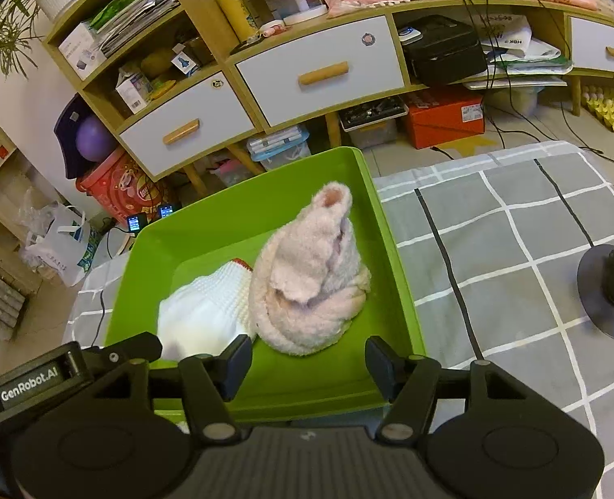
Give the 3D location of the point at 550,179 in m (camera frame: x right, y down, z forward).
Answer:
(0.240, -0.074, 0.222)

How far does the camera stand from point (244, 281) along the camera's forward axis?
0.233m

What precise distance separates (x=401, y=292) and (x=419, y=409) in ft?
0.325

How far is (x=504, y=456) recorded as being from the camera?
0.038m

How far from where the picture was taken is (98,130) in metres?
0.742

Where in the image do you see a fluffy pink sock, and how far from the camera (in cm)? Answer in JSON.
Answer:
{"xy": [310, 285], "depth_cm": 16.6}

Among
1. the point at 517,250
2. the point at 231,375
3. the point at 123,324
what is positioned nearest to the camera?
the point at 231,375

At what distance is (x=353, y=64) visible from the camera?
2.017 ft

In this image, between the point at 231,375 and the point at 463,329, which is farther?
the point at 463,329

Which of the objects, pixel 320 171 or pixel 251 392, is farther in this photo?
pixel 320 171

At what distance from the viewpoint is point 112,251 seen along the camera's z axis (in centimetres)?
110.2

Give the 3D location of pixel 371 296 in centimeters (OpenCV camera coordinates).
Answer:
(5.0, 3.6, 22.9)

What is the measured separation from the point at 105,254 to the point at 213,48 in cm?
99.2

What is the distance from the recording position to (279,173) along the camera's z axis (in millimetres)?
271

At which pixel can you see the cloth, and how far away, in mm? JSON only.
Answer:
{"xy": [508, 241], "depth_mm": 210}

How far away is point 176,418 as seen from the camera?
0.513 ft

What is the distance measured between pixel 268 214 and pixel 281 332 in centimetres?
14.4

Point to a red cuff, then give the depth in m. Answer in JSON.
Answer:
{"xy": [241, 263], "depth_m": 0.245}

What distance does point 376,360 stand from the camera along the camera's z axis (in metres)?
0.110

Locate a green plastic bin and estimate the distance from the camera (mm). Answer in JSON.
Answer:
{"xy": [393, 274], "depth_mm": 164}

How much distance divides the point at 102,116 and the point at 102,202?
381 mm
